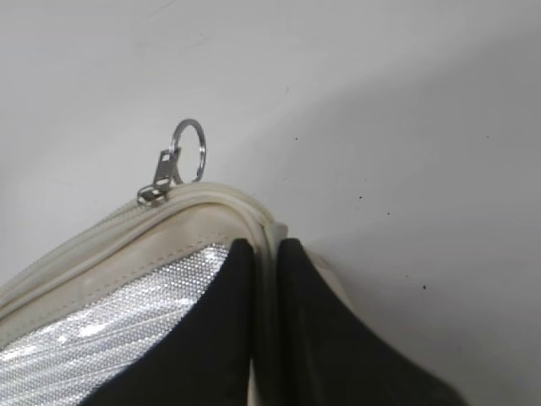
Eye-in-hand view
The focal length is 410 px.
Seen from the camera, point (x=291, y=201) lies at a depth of 9 inches.
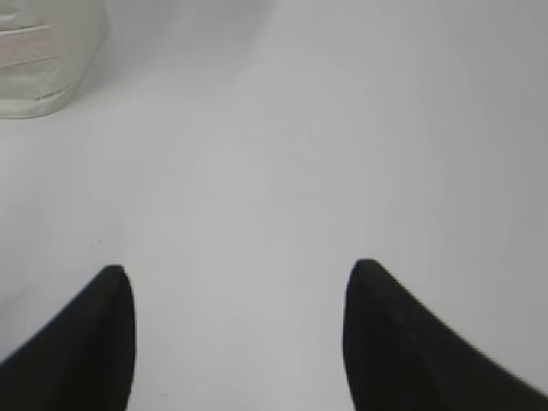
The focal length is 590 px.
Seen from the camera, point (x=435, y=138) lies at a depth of 16 inches.
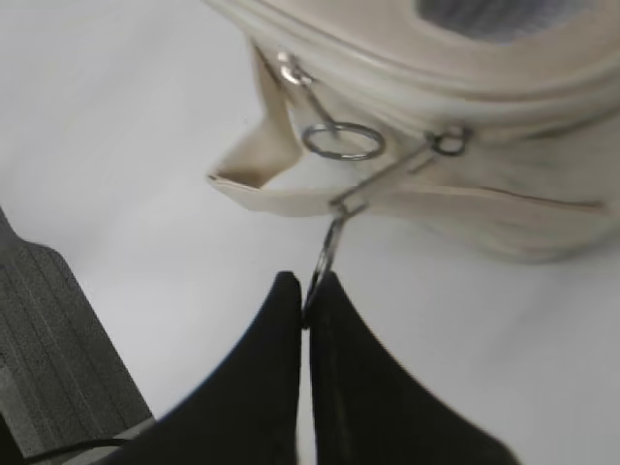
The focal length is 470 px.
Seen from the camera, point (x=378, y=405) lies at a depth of 3 inches.
